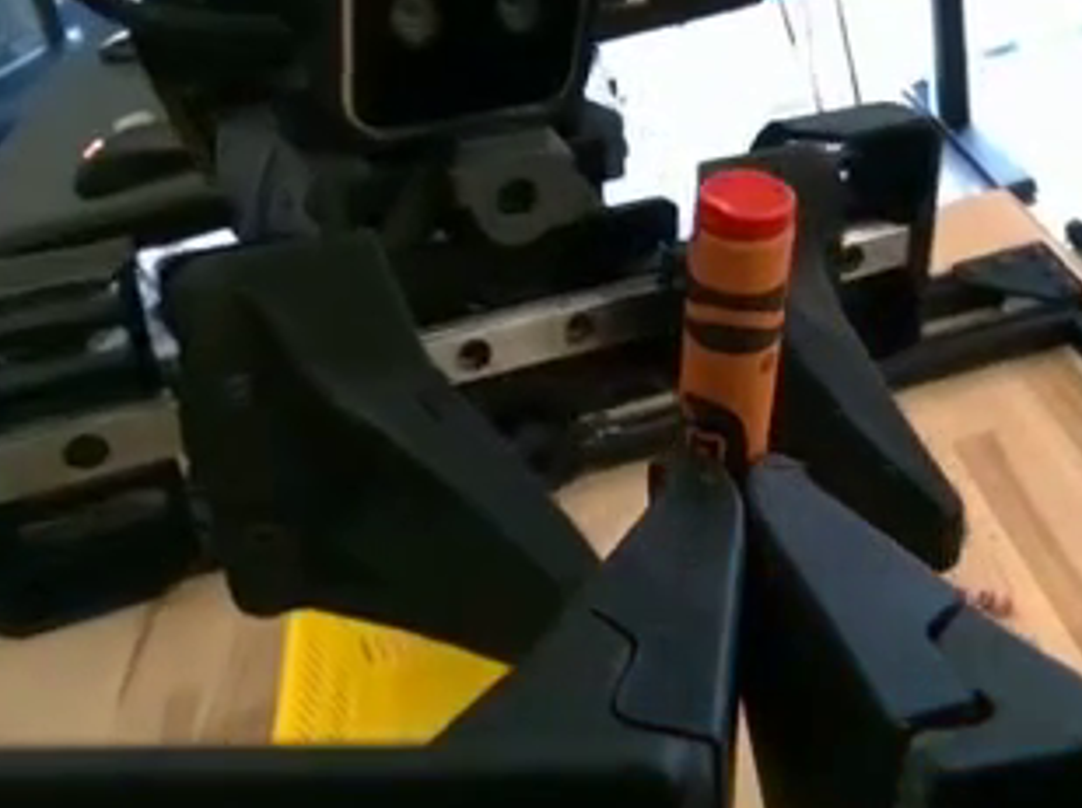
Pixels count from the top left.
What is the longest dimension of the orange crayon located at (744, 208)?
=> 2.6 cm
